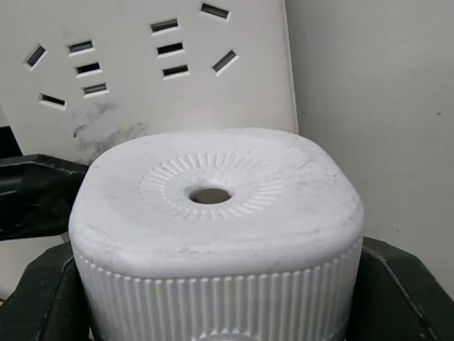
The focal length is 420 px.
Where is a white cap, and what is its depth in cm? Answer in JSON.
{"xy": [215, 240], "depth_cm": 6.8}
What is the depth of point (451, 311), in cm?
6.5
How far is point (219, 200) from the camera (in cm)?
9.2
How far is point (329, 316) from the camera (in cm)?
7.4
